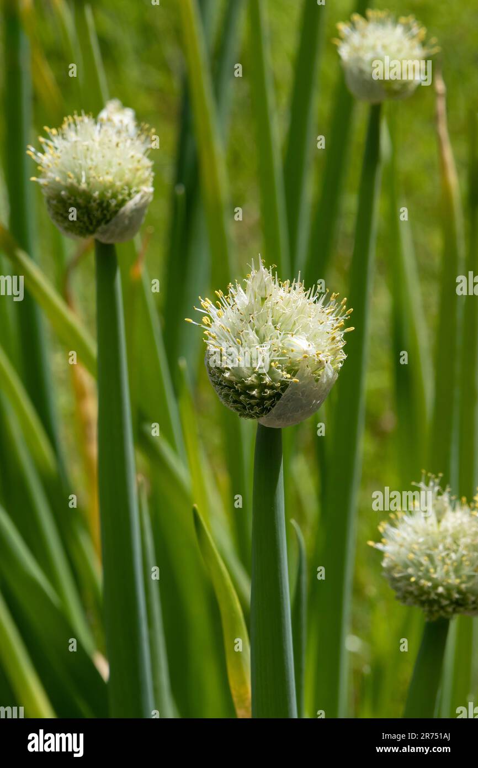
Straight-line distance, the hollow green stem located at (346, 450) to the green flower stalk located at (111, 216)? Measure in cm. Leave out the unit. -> 15.3
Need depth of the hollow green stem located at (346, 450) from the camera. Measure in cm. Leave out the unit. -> 49.2
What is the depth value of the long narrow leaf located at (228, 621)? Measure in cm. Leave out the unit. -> 39.9
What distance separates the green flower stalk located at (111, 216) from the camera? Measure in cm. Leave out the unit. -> 38.9
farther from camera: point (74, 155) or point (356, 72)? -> point (356, 72)
